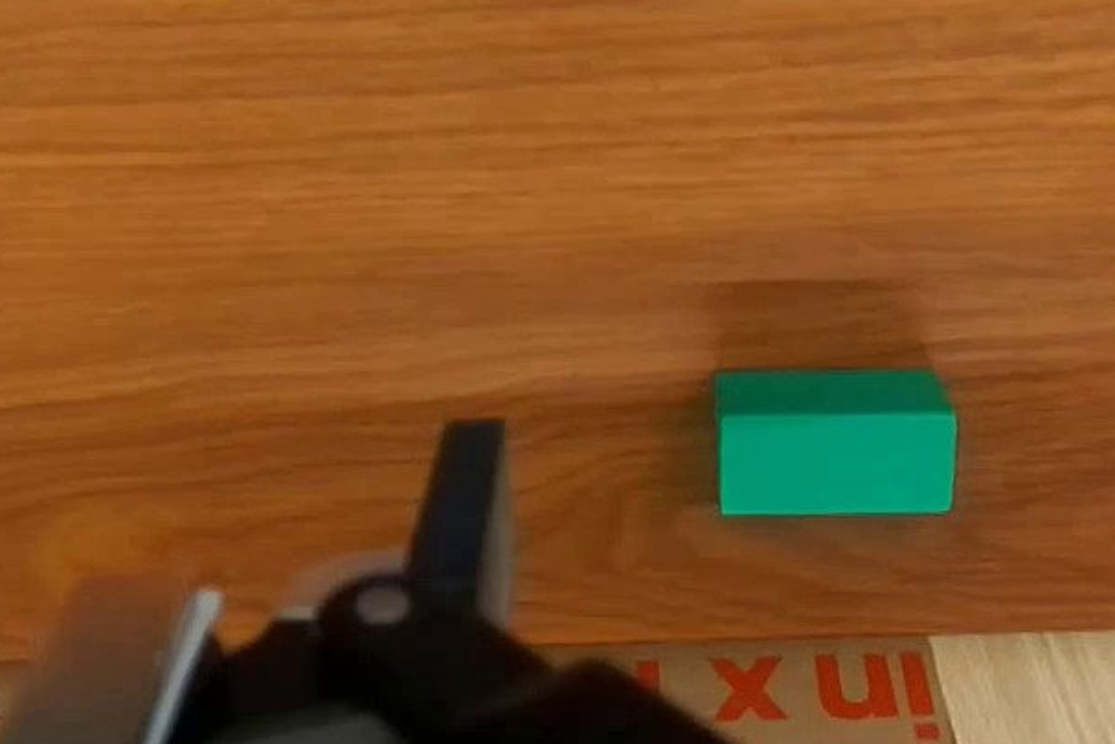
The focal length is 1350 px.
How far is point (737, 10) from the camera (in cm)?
33.6
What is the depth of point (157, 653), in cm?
10.3
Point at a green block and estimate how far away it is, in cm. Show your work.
Location: (836, 438)
Edges: (719, 443), (956, 443)
Span in the image = 956 - 719 = 237 px
Physical span ≈ 6.1 cm
Depth = focal length × physical span / span in the image = 1350 × 6.1 / 237 = 34.7 cm
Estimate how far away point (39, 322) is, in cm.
36.9
